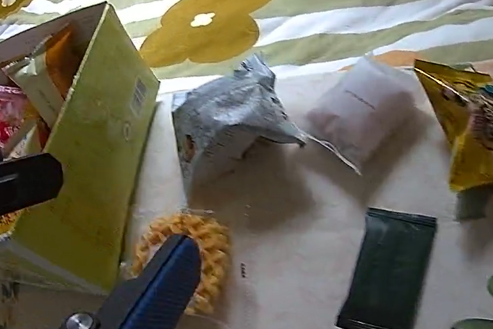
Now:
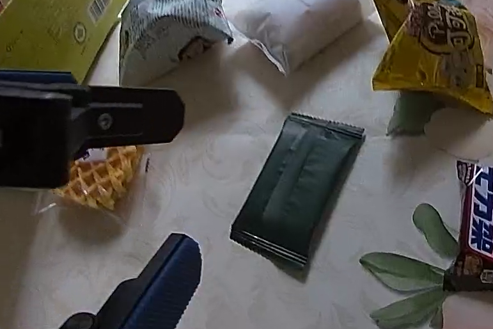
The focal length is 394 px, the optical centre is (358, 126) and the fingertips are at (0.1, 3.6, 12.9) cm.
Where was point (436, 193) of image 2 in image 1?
out of view
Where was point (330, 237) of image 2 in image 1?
[424, 313]
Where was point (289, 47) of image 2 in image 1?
[360, 148]
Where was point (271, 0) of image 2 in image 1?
[333, 100]
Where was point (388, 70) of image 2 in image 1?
[460, 172]
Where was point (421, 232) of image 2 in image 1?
out of view
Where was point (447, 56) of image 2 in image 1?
out of view
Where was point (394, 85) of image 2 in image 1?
[466, 184]
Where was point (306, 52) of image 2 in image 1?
[371, 149]
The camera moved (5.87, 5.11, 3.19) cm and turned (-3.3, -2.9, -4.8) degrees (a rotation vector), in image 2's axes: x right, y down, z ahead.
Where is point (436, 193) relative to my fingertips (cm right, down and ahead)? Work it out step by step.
Same point in image 1: out of view, so can't triangulate
Estimated depth ≈ 20.8 cm
Right of the camera = (x - centre x) × depth / focal length = (436 - 358) × 20.8 / 394 = 4.1 cm
Down from the camera = (y - centre y) × depth / focal length = (193 - 126) × 20.8 / 394 = 3.5 cm
From the fingertips = (right, down, depth) - fingertips = (4.1, 3.5, 20.8) - (0.1, 3.6, 12.9) = (4.0, -0.1, 7.9) cm
Is that point where the fingertips would close? no
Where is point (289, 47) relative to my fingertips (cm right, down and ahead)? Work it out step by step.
Same point in image 1: (360, 148)
Lens distortion: small
Without the rotation = (360, 148) rotated by (3.3, 2.9, 4.8) degrees = (379, 126)
Parallax in x = 379 - 289 = 90 px
Pixels from centre = 379 - 358 = 21 px
Depth = (focal length × move right - pixels from centre × move ahead) / parallax = (394 × 5.87 - 21 × 3.19) / 90 = (2312.78 - 66.99) / 90 = 2245.79 / 90 = 25.0 cm
Right of the camera ≈ -4.5 cm
Down from the camera ≈ -5.2 cm
From the fingertips = (right, down, depth) - fingertips = (-4.5, -5.2, 25.0) - (0.1, 3.6, 12.9) = (-4.6, -8.8, 12.1) cm
Is that point where the fingertips would close? no
